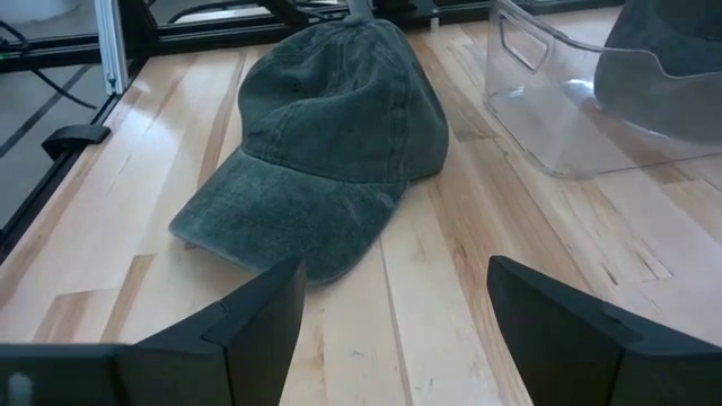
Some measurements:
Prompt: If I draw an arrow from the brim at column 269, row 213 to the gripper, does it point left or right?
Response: right

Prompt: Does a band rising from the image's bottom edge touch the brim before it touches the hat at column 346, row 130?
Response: yes

